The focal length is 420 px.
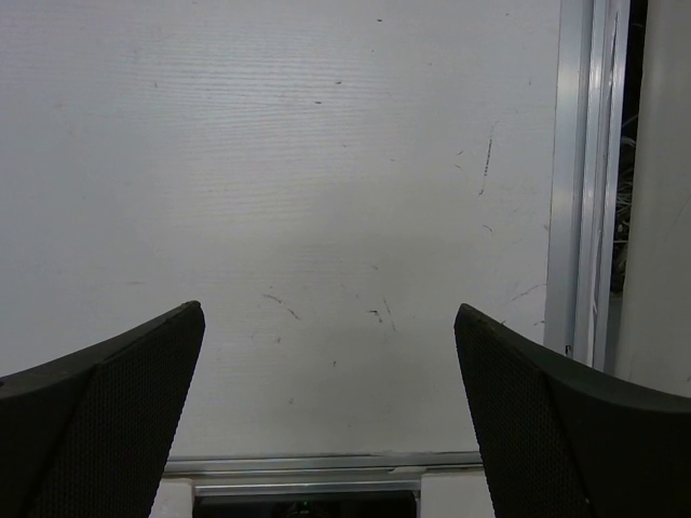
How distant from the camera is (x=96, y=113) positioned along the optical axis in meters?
0.329

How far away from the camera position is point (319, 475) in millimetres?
378

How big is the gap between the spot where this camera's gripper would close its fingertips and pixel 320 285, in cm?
20.5

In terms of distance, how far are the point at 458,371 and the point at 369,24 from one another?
0.966 feet

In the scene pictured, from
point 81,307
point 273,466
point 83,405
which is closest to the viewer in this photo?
point 83,405

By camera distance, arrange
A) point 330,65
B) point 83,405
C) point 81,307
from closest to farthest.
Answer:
point 83,405, point 330,65, point 81,307

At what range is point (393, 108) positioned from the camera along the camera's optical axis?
1.099 feet

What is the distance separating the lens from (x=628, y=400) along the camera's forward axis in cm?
6.8

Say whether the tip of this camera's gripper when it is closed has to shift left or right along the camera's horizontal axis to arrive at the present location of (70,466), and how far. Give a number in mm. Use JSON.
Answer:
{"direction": "left", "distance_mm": 45}

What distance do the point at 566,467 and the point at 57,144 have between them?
39.5 cm

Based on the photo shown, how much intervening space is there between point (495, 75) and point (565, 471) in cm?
33.0

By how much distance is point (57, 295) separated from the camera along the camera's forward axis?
349mm

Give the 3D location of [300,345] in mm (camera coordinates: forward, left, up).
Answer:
(361, 38, -68)

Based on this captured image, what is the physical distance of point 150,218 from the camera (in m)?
0.342

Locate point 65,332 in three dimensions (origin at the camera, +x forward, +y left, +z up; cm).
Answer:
(35.3, 23.7, -5.7)

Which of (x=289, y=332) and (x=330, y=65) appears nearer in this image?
(x=330, y=65)

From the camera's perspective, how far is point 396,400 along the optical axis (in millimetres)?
370

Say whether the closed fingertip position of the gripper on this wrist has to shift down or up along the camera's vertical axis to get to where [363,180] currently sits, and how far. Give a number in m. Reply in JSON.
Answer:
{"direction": "up", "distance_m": 0.085}

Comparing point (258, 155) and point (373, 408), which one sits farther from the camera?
point (373, 408)

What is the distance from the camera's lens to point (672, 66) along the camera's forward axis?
1.112 feet

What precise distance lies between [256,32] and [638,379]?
17.31 inches

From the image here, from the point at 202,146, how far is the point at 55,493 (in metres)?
0.300

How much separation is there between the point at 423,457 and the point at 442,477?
0.024 meters

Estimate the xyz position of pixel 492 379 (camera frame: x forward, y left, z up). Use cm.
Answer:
(11.1, -3.9, -3.0)

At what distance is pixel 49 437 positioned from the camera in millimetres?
73

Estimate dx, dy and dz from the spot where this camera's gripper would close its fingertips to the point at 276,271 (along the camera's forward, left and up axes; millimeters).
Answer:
(202, 51, 12)
